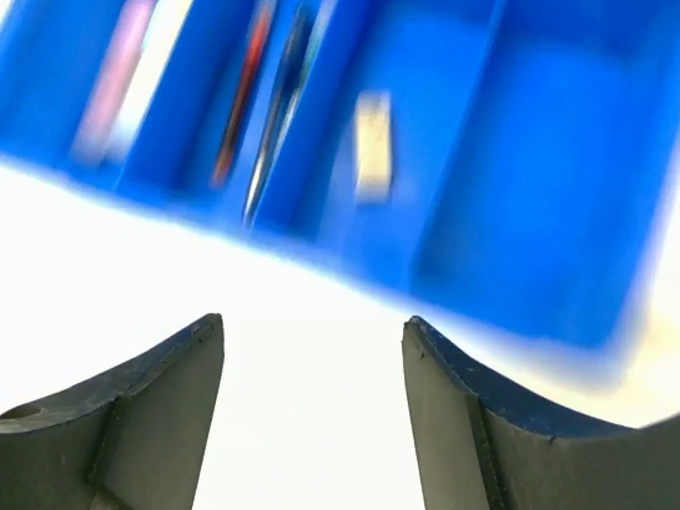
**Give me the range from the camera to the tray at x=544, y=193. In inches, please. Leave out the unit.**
11.5

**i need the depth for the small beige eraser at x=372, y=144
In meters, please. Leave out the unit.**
0.299

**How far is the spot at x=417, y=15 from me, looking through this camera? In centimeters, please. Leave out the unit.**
32.0

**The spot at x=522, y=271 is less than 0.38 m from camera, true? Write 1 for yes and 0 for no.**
1

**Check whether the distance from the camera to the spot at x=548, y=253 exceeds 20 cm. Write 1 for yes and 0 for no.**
1

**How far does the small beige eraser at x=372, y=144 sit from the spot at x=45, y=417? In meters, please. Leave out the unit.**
0.254

